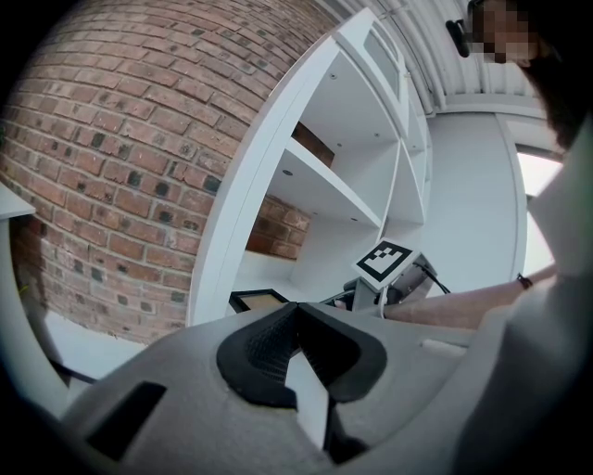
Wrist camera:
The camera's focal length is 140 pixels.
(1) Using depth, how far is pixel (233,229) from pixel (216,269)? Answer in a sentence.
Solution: The actual distance between pixel (233,229) and pixel (216,269) is close to 3.8 cm.
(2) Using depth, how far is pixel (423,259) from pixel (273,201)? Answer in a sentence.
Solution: The actual distance between pixel (423,259) and pixel (273,201) is close to 41.6 cm.
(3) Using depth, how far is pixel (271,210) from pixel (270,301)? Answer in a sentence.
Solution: The actual distance between pixel (271,210) and pixel (270,301) is close to 29.0 cm.
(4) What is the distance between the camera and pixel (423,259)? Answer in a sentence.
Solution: The distance between the camera and pixel (423,259) comes out to 10.8 cm.
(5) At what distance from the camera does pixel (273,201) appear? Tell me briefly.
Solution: The depth of pixel (273,201) is 44.8 cm.
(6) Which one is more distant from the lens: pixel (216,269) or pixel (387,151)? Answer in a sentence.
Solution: Between pixel (216,269) and pixel (387,151), the more distant from the lens is pixel (387,151).
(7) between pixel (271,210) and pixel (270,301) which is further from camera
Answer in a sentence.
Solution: Of pixel (271,210) and pixel (270,301), the more remote from the camera is pixel (271,210).
